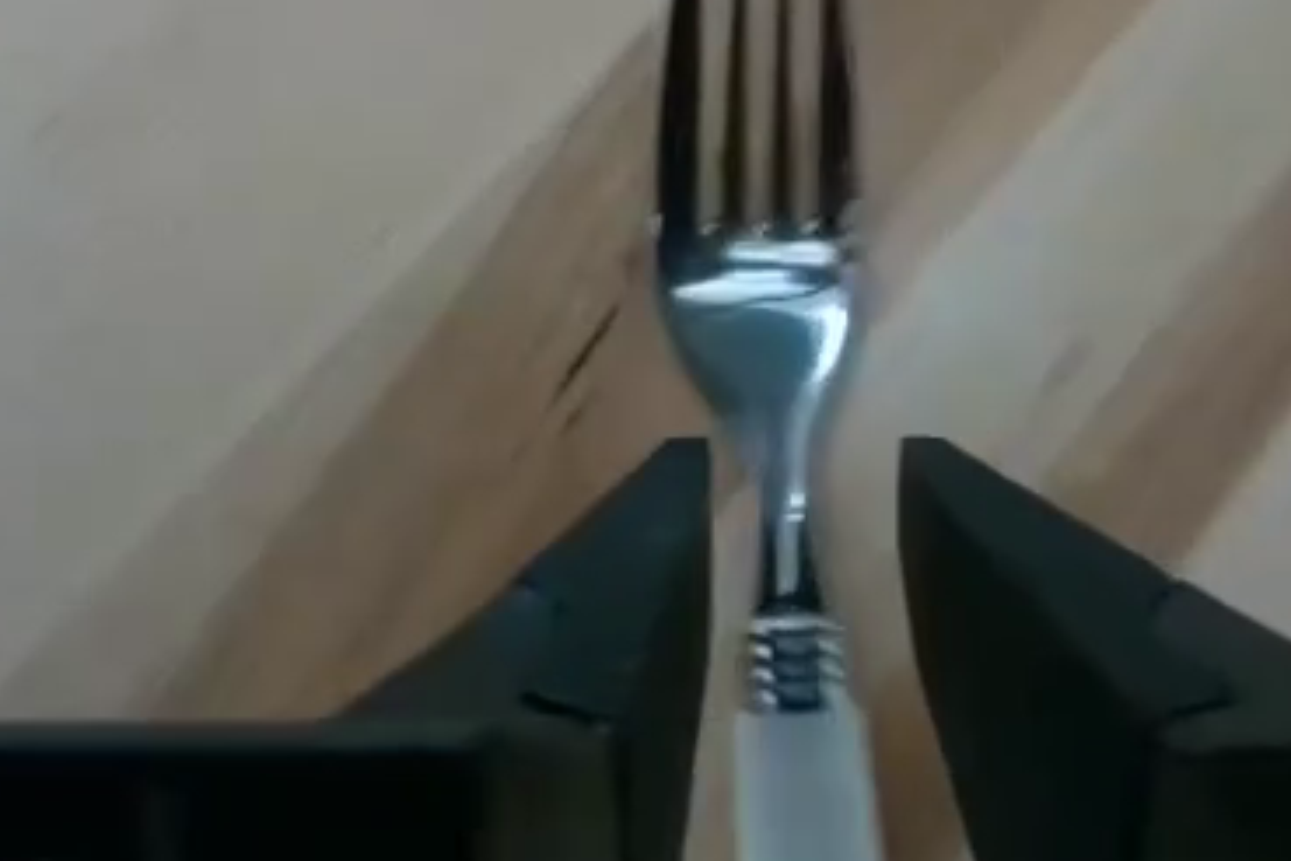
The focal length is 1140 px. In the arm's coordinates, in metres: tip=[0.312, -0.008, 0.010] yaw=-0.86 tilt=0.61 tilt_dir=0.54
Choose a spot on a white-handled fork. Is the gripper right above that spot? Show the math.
White-handled fork: pixel (760, 285)
Spot straight below the gripper: (791, 501)
Error right in the image ≈ -0.003 m
Error up in the image ≈ 0.024 m
Image right, in the arm's axes = (cos(yaw), sin(yaw)) = (cos(-0.86), sin(-0.86)) = (0.652, -0.758)
Image up, in the arm's axes = (-sin(yaw), cos(yaw)) = (0.758, 0.652)
Move = error right * image right + error up * image up = -0.003 * (0.652, -0.758) + 0.024 * (0.758, 0.652) = (0.016, 0.018) m
Target = tip + move = (0.312, -0.008) + (0.016, 0.018) = (0.328, 0.010) m
Distance to move = sqrt(0.016^2 + 0.018^2) = 0.024 m
Lined up (within 0.02 m)? 0.024 >= 0.02, so no
